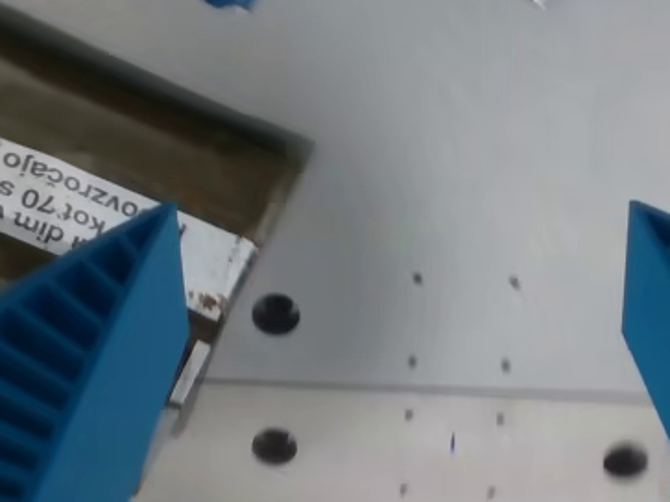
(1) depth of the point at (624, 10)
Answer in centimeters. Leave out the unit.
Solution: 36.2
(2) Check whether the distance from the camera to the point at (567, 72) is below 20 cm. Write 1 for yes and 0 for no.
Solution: 0
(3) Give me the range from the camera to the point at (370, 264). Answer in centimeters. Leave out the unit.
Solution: 40.9
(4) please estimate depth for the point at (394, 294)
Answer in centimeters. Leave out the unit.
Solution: 41.5
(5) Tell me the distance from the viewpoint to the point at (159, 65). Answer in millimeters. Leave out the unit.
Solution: 379
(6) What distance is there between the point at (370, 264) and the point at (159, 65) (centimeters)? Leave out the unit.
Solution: 10.3
